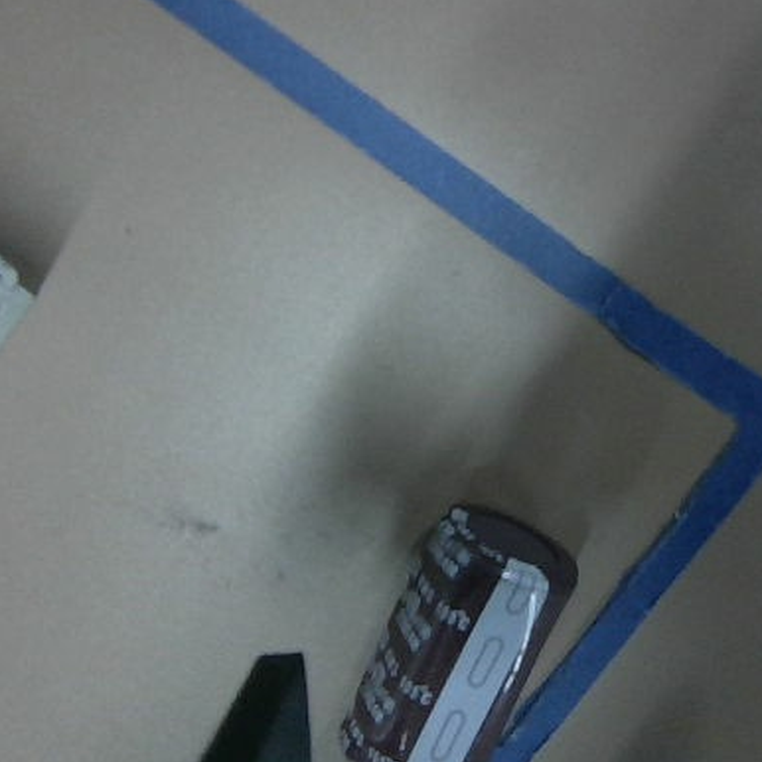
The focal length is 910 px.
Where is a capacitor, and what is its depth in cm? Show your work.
Position in the image: (490, 585)
Endpoints: (387, 626), (520, 691)
Apparent span = sqrt((520 - 387)^2 + (691 - 626)^2) = 148 px
Physical span ≈ 3.0 cm
Distance from the camera = focal length * physical span / apparent span = 910 * 3.0 / 148 = 18.4 cm
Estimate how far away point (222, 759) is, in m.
0.12
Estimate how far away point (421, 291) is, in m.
0.19
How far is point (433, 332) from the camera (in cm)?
19.4
